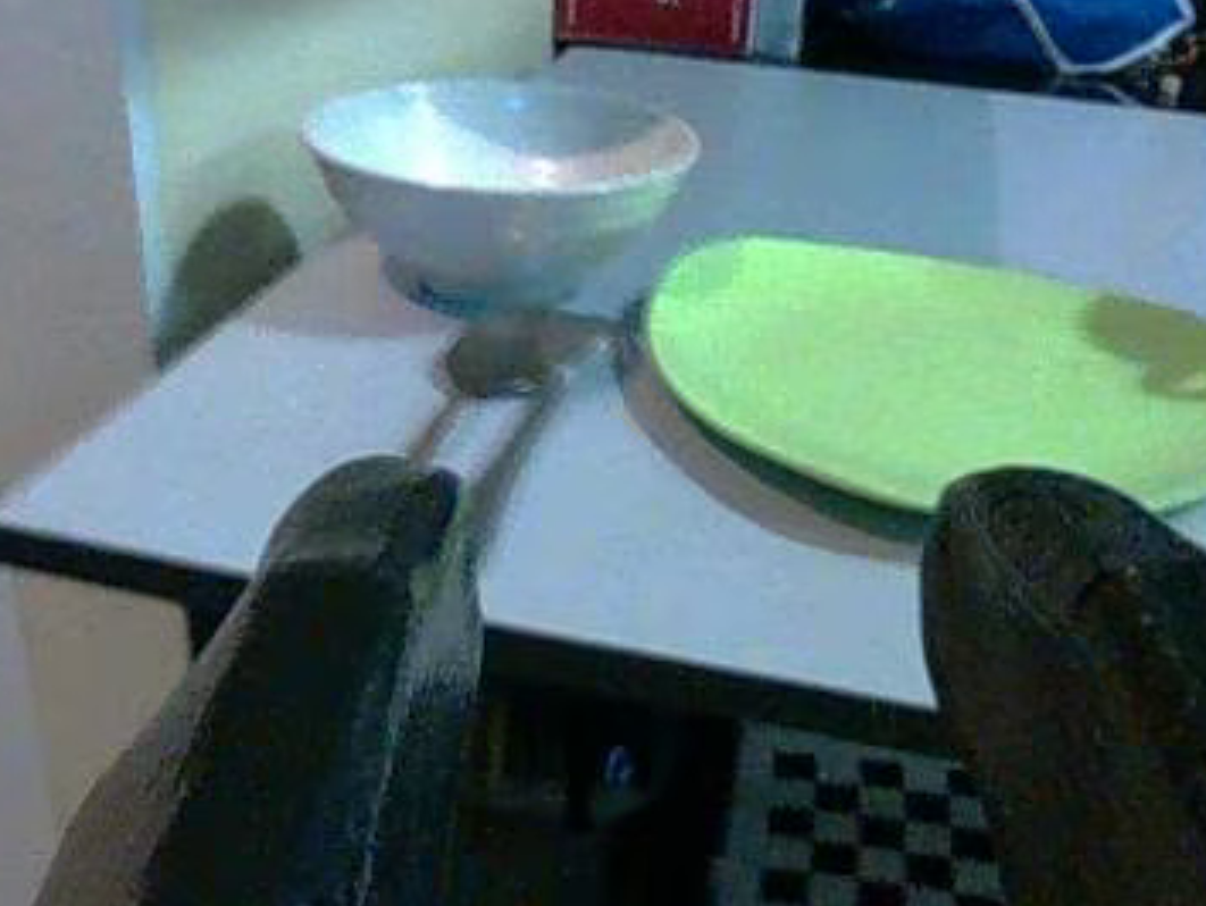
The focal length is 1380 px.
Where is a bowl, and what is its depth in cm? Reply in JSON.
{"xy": [471, 216], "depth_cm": 48.1}
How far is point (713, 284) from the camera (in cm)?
53.1
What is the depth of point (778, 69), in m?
0.929
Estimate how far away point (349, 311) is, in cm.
52.5
